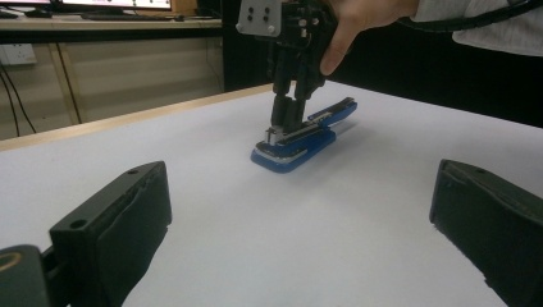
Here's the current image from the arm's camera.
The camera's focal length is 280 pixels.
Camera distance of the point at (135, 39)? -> 52.3 inches or so.
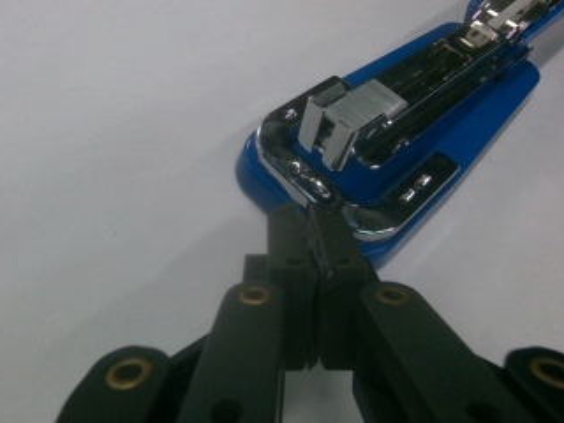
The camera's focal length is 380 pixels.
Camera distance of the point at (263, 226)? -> 4.6 inches or so.
